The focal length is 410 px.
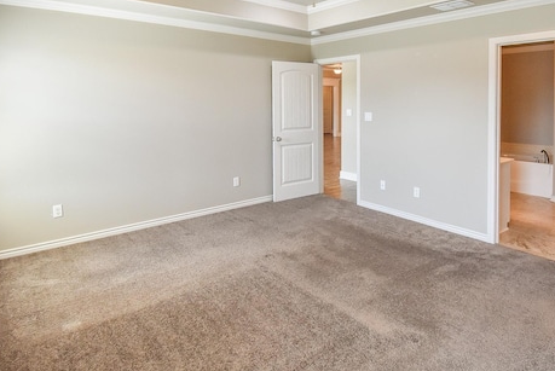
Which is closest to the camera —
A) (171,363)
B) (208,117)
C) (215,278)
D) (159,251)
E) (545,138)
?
(171,363)

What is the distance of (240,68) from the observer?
5374 millimetres

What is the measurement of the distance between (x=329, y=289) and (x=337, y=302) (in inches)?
8.6

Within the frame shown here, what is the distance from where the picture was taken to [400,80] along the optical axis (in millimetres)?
4845

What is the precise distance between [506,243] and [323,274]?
207cm

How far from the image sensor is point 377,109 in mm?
5209

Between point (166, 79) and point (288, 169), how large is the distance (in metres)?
2.09

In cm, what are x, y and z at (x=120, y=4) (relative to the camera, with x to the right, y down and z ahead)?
(-151, -176, 405)

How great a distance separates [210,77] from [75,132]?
1667mm

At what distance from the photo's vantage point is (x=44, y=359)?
2447mm

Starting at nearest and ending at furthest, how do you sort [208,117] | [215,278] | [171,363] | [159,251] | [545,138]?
[171,363] < [215,278] < [159,251] < [208,117] < [545,138]

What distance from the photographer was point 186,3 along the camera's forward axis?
4.22 meters

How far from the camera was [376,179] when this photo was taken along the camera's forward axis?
536 cm

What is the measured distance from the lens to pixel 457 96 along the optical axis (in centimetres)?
425

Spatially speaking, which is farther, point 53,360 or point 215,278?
point 215,278

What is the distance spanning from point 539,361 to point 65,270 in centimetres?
363

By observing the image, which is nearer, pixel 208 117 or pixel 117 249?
pixel 117 249

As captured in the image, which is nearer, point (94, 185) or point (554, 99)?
point (94, 185)

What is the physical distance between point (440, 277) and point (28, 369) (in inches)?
112

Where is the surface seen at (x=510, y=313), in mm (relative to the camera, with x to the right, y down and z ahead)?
(1582, 868, 2686)

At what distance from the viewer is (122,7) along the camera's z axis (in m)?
4.20

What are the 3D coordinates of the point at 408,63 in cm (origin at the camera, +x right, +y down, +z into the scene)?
(156, -146, 472)

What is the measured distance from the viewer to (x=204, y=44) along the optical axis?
16.5 ft
